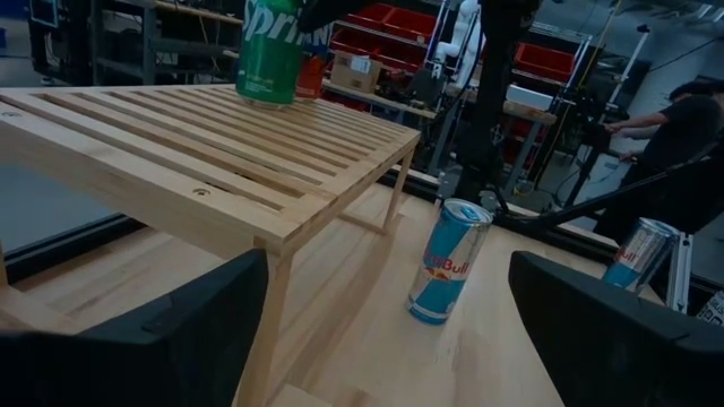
- For the fingers to point straight at the green can, how much horizontal and vertical travel is needed? (Unit: cm)
- 10.9cm left, then 7.4cm up
- Given the gripper's current pointing direction, how far ahead of the fingertips is the green can? (Unit: cm)
- 31.3cm
